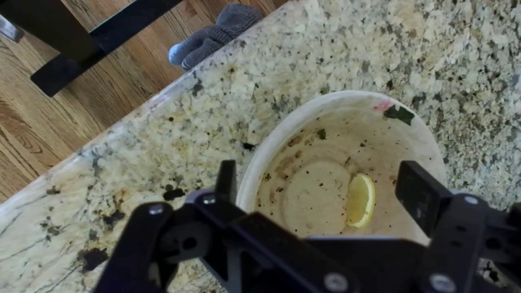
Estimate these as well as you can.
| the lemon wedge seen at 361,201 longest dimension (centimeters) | 5 |
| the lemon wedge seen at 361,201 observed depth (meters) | 0.29 |
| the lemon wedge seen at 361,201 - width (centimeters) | 3 |
